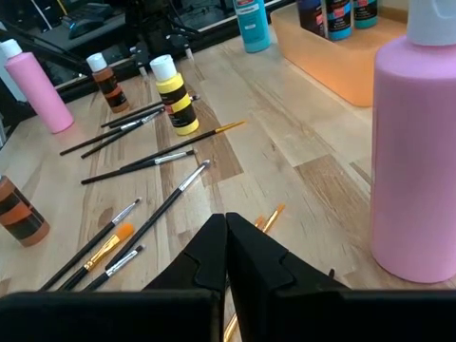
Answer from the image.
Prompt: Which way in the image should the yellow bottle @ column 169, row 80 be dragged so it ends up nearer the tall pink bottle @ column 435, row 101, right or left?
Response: right

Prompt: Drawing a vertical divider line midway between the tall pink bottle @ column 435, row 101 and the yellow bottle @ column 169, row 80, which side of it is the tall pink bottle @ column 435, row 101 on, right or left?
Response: right

